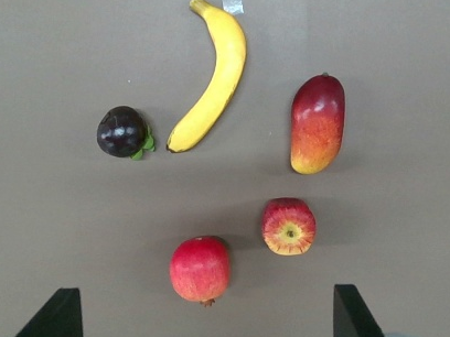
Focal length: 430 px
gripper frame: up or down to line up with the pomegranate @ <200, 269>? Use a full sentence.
To aim directly at the pomegranate @ <200, 269>, the end effector must shift, in its own frame, down.
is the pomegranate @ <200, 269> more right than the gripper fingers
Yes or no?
no
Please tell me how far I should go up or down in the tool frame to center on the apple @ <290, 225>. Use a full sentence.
The up/down move of the end effector in its own frame that lines it up with the apple @ <290, 225> is 76 mm down.
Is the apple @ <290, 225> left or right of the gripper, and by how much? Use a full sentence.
The left-right offset of the apple @ <290, 225> with respect to the end effector is 73 mm to the right.
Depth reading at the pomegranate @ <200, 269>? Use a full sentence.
The pomegranate @ <200, 269> lies at roughly 514 mm from the camera.
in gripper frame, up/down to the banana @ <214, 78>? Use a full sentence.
According to the wrist camera, the banana @ <214, 78> sits relative to the claw's center line at 98 mm up.
